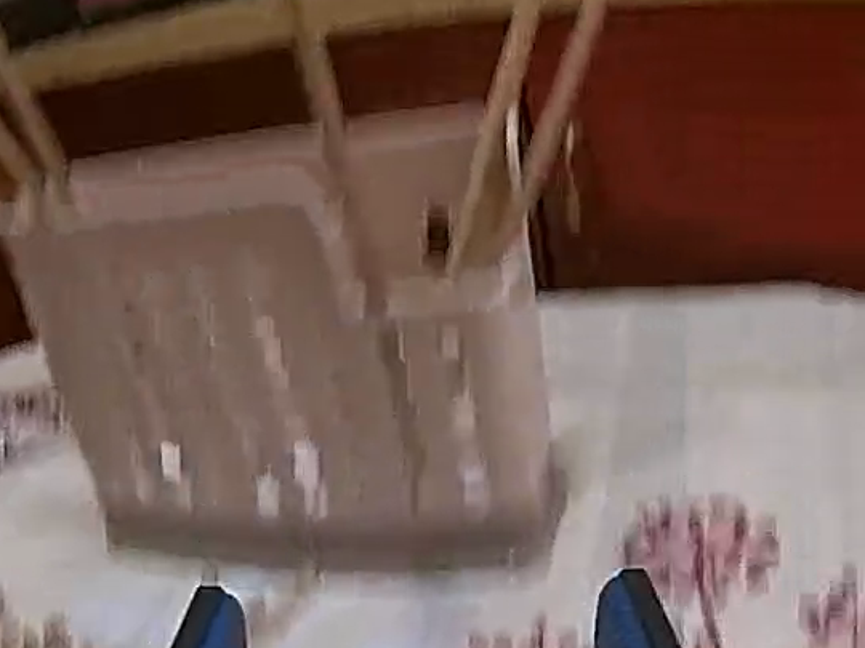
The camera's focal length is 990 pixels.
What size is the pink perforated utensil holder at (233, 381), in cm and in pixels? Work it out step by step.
True size ~ 15.5 cm
Edges: (248, 134), (308, 564)
Apparent size = sqrt((308 - 248)**2 + (564 - 134)**2) = 434 px
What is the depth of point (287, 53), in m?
0.718
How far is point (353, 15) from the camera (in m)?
0.658
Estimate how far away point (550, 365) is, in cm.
48.5
